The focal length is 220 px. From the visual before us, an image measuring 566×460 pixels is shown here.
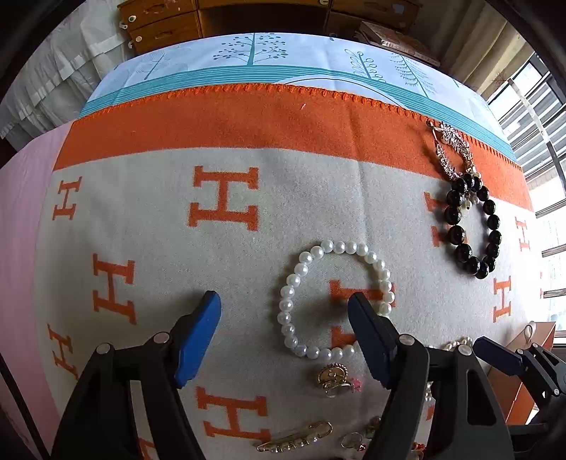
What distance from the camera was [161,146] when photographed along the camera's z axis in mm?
141

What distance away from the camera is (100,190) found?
0.431ft

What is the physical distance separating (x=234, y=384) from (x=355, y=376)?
75 mm

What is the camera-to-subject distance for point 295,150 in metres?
0.14

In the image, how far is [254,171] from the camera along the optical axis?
0.14m

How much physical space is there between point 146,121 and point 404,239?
9.17 inches

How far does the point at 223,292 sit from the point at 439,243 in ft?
0.51

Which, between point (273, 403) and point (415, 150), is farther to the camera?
point (415, 150)

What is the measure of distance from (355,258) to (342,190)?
0.149 ft

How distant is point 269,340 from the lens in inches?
4.58

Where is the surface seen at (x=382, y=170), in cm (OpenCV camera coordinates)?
(7.4, -5.1, 14.3)

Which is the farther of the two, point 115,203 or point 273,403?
point 115,203

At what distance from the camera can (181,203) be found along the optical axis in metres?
0.13

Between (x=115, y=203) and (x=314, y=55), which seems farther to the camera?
(x=314, y=55)

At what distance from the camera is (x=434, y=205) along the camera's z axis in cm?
14.0

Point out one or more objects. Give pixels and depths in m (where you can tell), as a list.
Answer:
- cream blanket (149, 226): 0.127 m
- small gold ornament (333, 380): 0.108 m
- gilt hair comb (453, 149): 0.156 m
- white pearl bracelet (334, 297)
- black bead bracelet (474, 226)
- gold pin (294, 441)

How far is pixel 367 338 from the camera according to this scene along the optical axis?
8.7 centimetres

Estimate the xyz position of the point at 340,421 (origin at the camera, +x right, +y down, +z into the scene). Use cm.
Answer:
(3.9, 12.2, 10.4)
